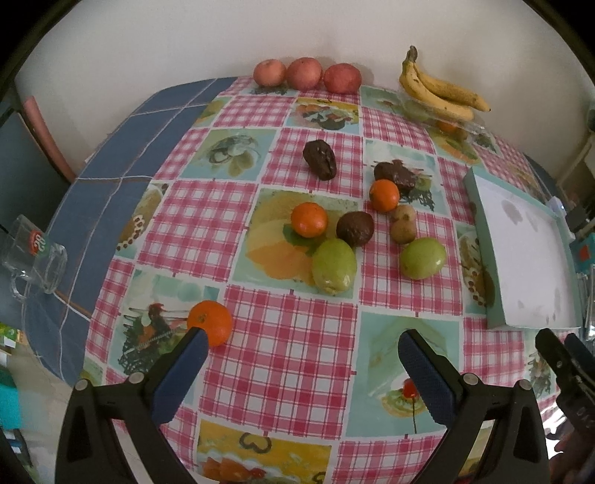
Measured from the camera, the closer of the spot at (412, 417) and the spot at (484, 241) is the spot at (412, 417).
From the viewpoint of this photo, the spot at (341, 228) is 21 cm away.
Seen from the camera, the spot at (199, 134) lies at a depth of 30 cm.
